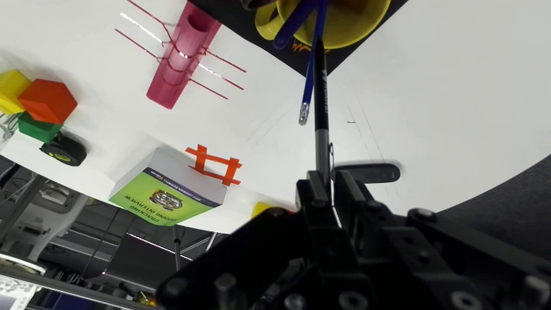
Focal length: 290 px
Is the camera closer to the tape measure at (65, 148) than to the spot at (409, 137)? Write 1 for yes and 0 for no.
0
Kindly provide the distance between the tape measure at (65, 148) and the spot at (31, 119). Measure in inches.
about 4.1 inches
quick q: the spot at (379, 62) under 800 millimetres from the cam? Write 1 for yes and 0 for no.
1
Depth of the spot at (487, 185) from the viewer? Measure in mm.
about 499 millimetres
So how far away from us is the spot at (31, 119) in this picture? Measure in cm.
about 50.8 centimetres
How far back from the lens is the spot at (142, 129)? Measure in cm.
about 54.5 centimetres
